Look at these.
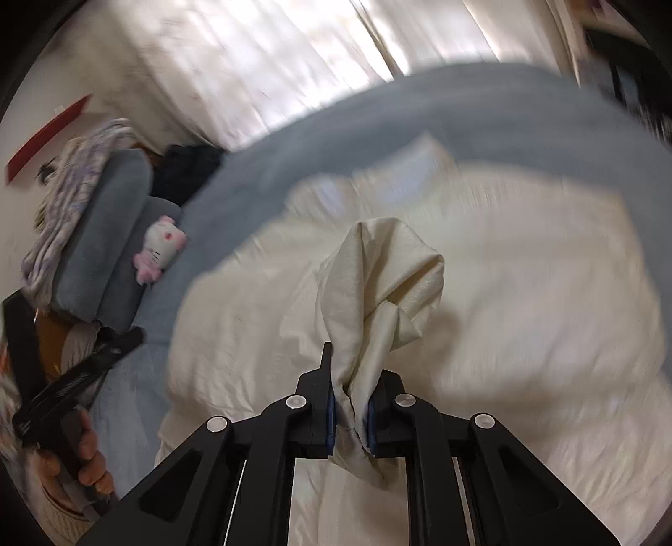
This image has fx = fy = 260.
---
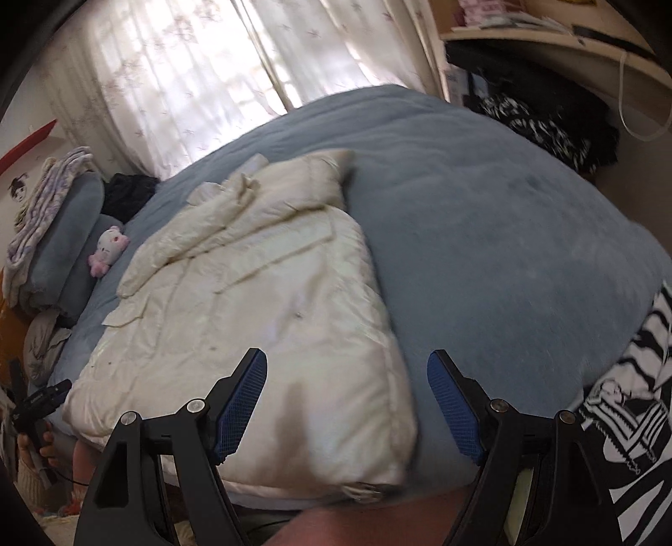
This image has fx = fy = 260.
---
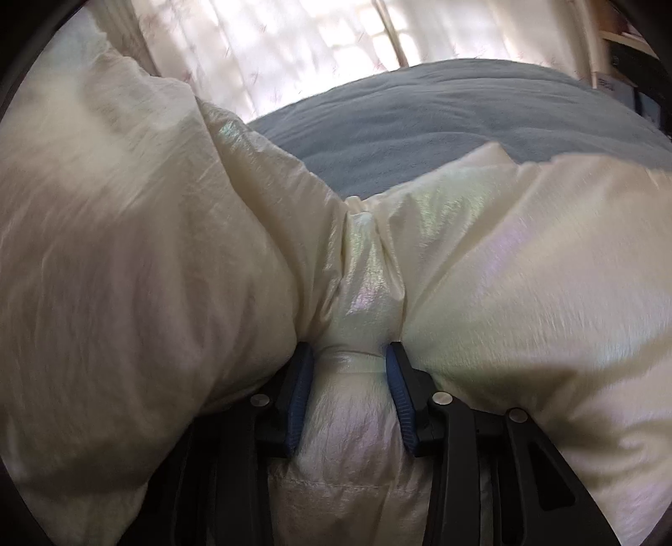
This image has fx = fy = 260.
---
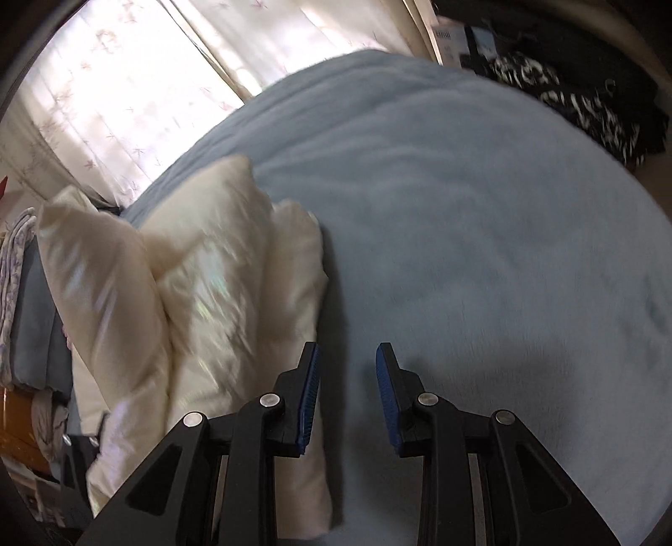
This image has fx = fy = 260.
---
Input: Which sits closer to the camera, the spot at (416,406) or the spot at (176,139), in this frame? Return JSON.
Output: {"estimate": "spot at (416,406)"}
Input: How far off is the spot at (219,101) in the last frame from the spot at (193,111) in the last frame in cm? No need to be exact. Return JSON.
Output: {"estimate_cm": 16}
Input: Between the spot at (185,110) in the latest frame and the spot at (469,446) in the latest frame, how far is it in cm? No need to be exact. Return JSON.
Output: {"estimate_cm": 156}
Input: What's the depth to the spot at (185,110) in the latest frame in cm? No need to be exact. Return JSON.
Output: {"estimate_cm": 96}
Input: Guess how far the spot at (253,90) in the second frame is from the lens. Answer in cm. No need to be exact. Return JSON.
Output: {"estimate_cm": 133}
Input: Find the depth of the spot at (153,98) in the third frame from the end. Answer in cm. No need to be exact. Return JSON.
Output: {"estimate_cm": 115}
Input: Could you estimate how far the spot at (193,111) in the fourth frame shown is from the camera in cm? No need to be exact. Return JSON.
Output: {"estimate_cm": 98}
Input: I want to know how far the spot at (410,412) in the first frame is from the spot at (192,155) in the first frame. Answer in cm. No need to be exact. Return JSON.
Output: {"estimate_cm": 163}
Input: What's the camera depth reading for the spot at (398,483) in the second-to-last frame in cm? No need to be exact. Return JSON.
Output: {"estimate_cm": 7}
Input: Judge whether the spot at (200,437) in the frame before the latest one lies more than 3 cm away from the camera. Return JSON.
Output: {"estimate": true}
